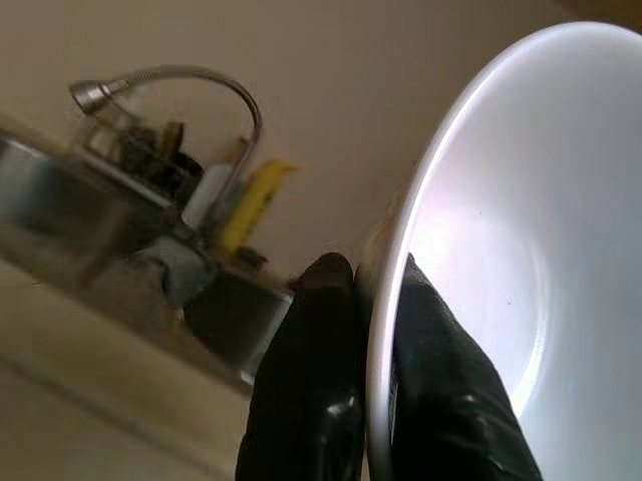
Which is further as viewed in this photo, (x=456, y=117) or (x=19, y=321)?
(x=19, y=321)

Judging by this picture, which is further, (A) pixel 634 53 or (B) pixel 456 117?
(A) pixel 634 53

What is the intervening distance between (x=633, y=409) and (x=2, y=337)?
273 mm

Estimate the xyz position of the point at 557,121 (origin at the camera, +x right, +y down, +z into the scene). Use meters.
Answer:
(0.066, -0.032, 0.113)

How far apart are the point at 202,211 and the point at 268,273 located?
16.4 centimetres

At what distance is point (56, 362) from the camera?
0.207 m

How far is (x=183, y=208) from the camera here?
2.341 feet

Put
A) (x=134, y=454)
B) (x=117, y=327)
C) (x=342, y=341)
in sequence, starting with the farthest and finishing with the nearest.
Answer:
1. (x=117, y=327)
2. (x=134, y=454)
3. (x=342, y=341)

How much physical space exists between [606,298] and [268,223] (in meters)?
0.665

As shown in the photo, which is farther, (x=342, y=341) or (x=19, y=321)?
(x=19, y=321)

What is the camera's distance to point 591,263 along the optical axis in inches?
5.37

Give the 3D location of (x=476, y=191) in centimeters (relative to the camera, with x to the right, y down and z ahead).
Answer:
(4.7, -1.3, 12.3)

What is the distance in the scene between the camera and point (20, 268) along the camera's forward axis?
279mm

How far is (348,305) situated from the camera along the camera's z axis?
0.068 meters

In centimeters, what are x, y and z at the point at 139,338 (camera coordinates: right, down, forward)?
(-12.5, 7.1, 27.8)

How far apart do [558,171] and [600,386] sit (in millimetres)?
77

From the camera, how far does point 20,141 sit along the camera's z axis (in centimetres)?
62.7

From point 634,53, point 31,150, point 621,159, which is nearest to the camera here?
point 634,53

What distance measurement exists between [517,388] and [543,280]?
3.8cm

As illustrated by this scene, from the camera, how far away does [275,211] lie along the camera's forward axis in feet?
2.532

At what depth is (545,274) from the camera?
0.137m

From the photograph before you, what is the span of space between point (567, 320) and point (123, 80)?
0.578 meters

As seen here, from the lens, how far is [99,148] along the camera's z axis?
2.324 ft
